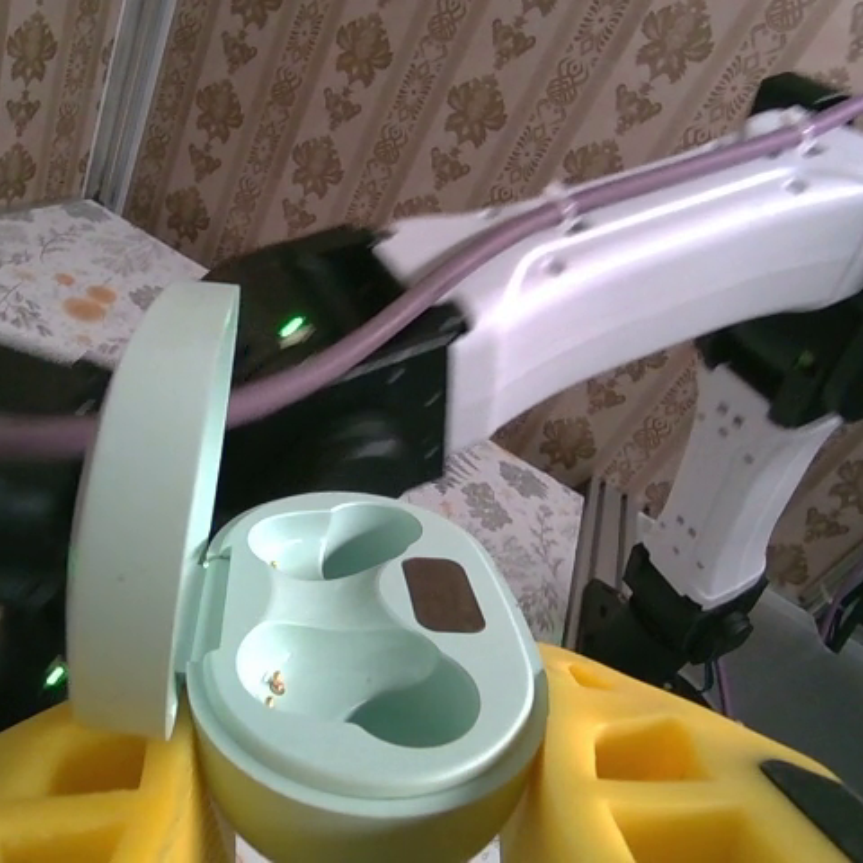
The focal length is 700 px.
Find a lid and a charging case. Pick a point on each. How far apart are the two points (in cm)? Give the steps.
Lid: pixel (148, 493), depth: about 5.5 cm
Charging case: pixel (342, 637), depth: about 8.0 cm
Difference in the image plane: about 2.4 cm
Depth difference = 8.0 - 5.5 = 2.5 cm
Total distance = sqrt(difference in the image plane^2 + depth difference^2) = sqrt(2.4^2 + 2.5^2) = 3.5 cm
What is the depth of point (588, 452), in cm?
83.9
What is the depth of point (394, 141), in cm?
77.9
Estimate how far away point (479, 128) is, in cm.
74.2
